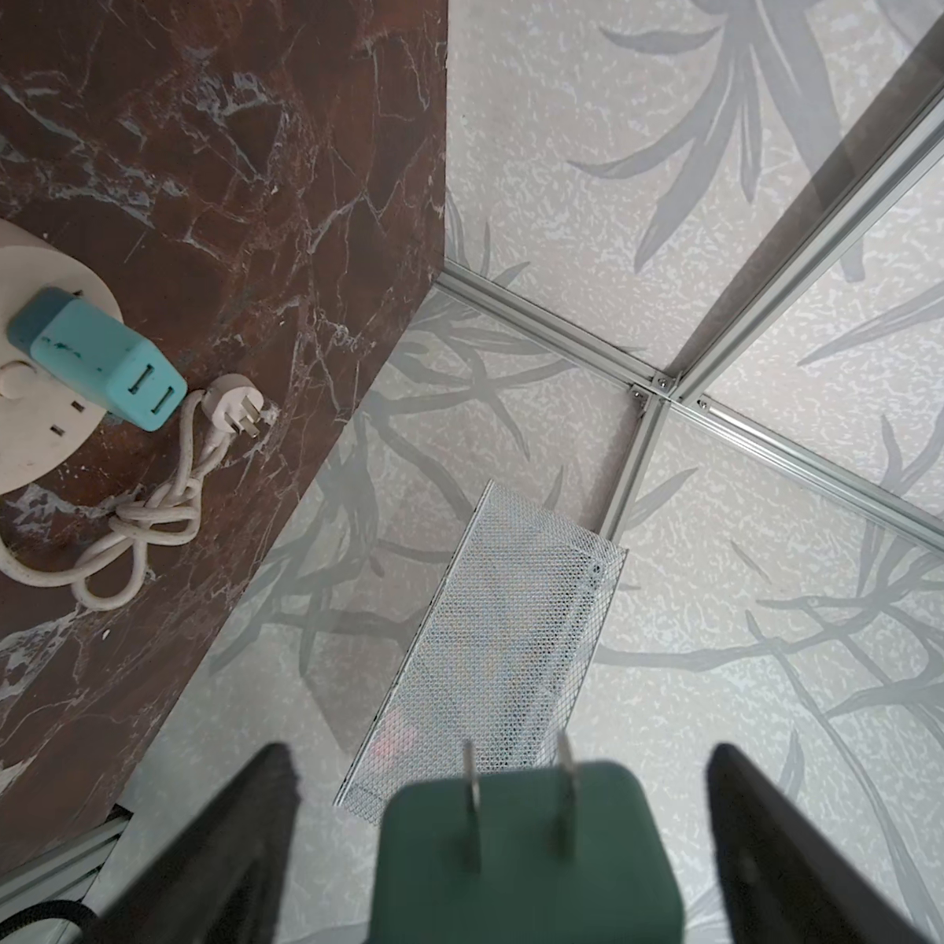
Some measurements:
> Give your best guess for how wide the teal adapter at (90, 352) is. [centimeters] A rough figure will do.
Roughly 3 cm.
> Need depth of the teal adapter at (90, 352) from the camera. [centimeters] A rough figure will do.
19 cm or so.
